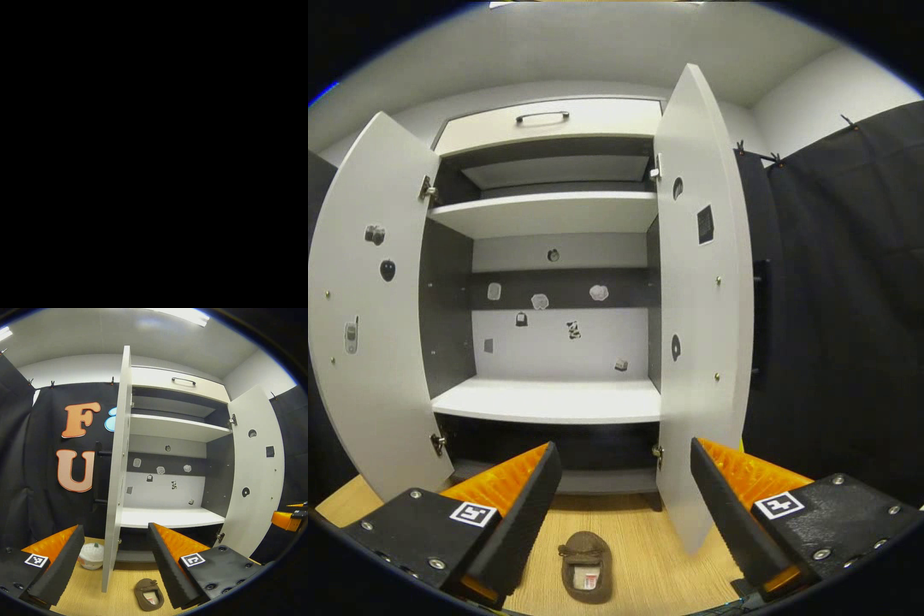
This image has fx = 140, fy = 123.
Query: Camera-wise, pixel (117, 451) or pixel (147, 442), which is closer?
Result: Pixel (117, 451)
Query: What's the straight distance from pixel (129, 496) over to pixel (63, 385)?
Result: About 1.287 metres
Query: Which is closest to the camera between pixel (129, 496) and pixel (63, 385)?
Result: Pixel (129, 496)
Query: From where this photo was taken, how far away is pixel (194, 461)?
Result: About 0.860 metres
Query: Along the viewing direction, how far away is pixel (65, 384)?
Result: About 0.911 metres
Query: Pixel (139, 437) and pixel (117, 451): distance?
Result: About 0.552 metres
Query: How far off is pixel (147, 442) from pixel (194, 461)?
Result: About 0.330 metres
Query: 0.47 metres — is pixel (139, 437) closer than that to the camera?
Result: No
